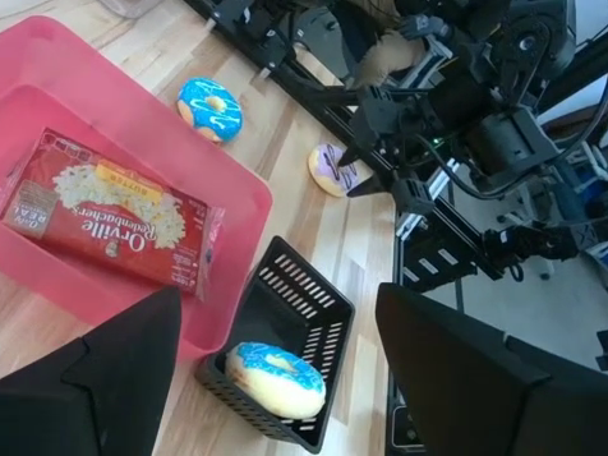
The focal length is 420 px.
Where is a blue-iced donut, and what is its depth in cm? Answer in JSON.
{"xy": [275, 377], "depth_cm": 30.7}
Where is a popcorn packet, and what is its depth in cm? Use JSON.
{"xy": [111, 226], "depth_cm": 33.7}
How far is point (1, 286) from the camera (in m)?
0.283
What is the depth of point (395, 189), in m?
0.481
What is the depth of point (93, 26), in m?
0.468
